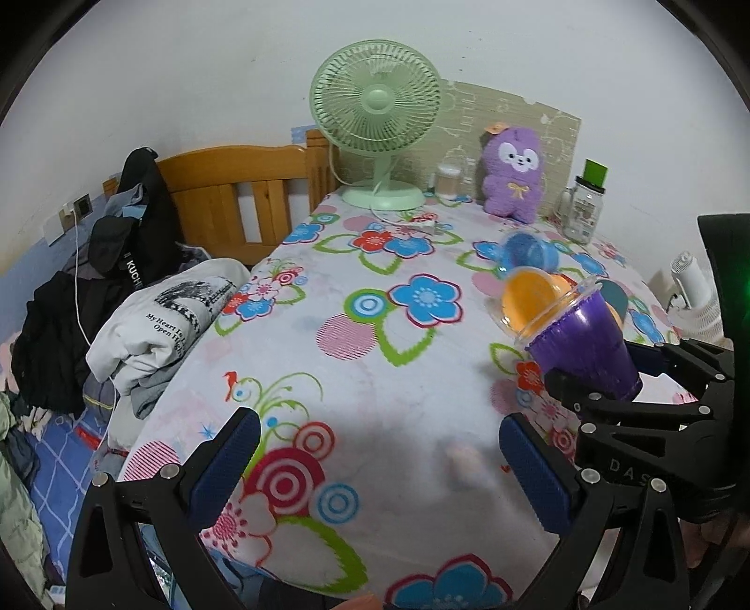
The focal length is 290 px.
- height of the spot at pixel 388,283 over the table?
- 0 millimeters.
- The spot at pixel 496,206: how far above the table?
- 22 millimeters.
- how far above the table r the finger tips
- 77 millimeters.
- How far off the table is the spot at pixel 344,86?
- 235 millimeters.
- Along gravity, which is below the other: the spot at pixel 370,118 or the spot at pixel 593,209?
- The spot at pixel 593,209.
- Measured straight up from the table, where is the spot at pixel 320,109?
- 195 millimeters.
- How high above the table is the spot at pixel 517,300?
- 26 millimeters.
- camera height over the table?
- 192 millimeters.
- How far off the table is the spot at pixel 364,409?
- 0 millimeters.
